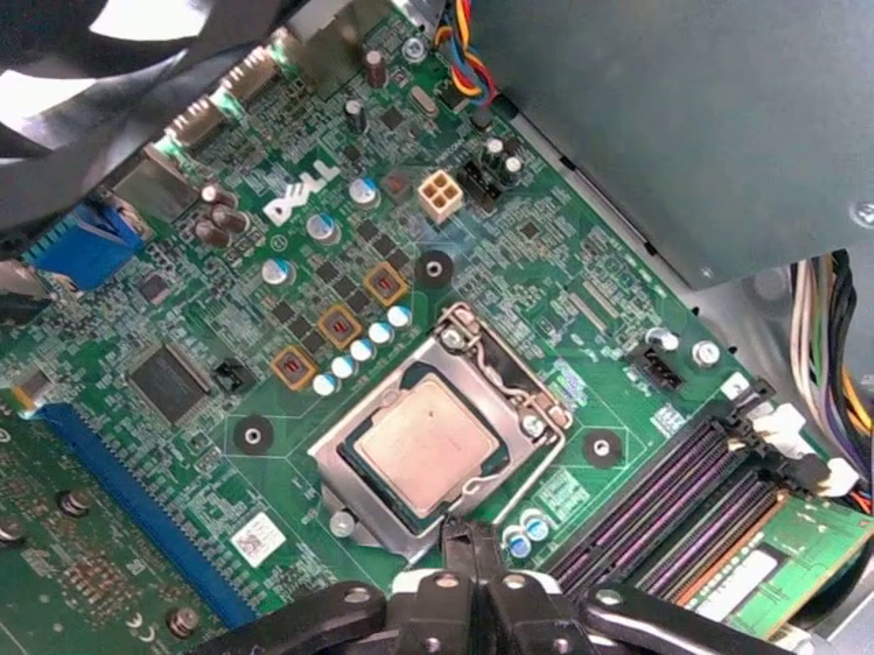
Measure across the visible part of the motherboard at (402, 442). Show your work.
Actual size ≈ 16.4 cm
Opposite edges: (217, 615), (620, 240)
Apparent size = √((620 − 217)² + (615 − 240)²) = 550 px
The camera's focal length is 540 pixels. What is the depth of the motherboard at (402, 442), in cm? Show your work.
Distance from the camera = focal length × actual size / apparent size = 540 × 16.4 / 550 = 16.1 cm
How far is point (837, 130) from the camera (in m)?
0.095
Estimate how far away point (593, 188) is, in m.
0.178
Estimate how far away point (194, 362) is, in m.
0.167
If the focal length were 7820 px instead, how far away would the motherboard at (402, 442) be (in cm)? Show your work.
Distance from the camera = focal length × actual size / apparent size = 7820 × 16.4 / 550 = 233.2 cm
